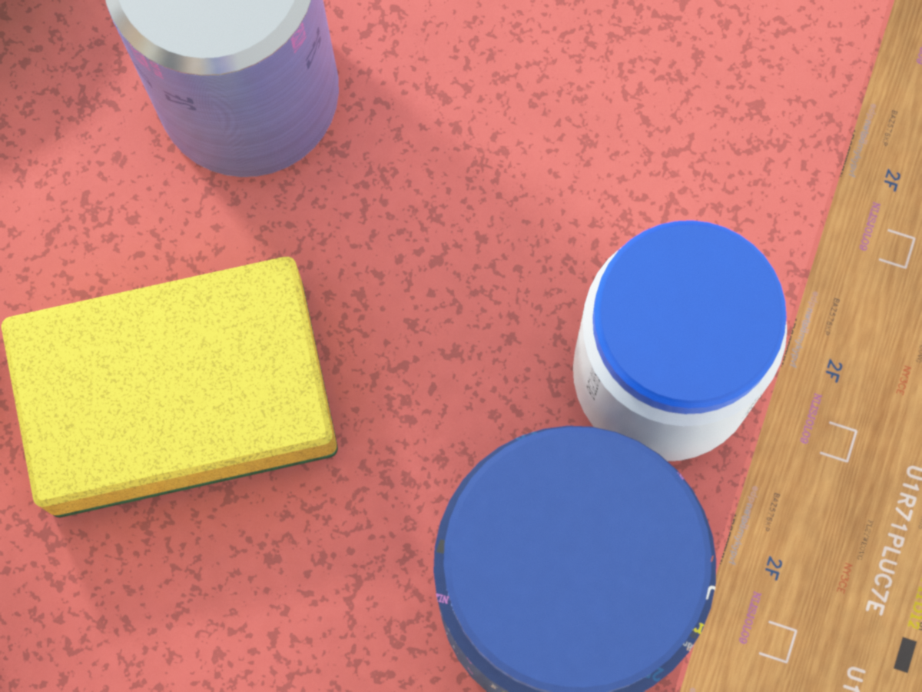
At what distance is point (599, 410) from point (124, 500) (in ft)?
0.550

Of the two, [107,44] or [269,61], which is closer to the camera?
[269,61]

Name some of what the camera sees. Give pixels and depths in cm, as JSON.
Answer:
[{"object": "jar", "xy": [573, 565], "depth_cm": 63.7}]

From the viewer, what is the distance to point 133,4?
66.8 centimetres

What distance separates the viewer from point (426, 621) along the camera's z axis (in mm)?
751

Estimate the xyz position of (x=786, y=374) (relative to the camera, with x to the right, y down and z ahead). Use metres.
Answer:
(0.248, 0.021, 1.658)

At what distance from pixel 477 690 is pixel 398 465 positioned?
0.270ft

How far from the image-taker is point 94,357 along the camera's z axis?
0.737m

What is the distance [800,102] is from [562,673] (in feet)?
0.848

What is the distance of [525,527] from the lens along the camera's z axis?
639 mm

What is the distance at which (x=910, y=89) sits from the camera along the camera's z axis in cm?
170.2

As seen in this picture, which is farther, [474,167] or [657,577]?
[474,167]

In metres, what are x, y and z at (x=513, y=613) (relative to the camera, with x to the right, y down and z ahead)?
(0.015, 0.078, 0.634)

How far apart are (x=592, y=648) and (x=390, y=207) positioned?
212mm

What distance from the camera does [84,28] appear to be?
79.6 cm

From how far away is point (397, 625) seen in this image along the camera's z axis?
0.751 meters

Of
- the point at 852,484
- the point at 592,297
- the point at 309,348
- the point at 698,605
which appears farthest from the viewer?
the point at 852,484

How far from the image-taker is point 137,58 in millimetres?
682
